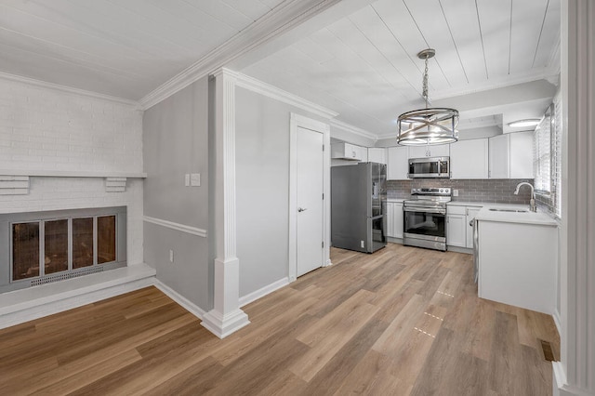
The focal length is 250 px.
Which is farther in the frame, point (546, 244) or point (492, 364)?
point (546, 244)

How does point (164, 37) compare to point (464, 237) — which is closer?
point (164, 37)

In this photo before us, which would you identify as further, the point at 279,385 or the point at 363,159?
the point at 363,159

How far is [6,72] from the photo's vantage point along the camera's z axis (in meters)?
2.44

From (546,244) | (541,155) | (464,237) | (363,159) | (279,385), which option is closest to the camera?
(279,385)

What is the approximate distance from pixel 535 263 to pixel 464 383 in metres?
1.70

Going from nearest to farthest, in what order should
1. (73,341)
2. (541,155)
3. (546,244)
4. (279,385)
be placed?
(279,385) < (73,341) < (546,244) < (541,155)

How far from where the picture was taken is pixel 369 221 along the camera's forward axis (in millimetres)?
4551

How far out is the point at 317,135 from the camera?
3691mm

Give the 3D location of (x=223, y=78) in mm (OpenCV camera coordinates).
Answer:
(-646, -1045, 2209)

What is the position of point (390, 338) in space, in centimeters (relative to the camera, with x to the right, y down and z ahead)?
(77, 117, 210)

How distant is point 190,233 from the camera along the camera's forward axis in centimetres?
259

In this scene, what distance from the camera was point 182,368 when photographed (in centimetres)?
179

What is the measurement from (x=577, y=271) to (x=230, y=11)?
2.14 metres

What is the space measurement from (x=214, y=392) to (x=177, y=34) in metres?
2.46

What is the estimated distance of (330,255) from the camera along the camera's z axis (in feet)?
15.0

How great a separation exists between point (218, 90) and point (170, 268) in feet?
6.72

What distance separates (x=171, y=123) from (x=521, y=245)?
157 inches

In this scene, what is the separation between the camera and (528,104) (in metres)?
2.73

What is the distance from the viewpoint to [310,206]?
11.8 ft

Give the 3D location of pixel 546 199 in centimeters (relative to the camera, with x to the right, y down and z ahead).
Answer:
(303, 2, 308)

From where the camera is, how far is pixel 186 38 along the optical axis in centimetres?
190

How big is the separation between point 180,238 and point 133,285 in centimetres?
101
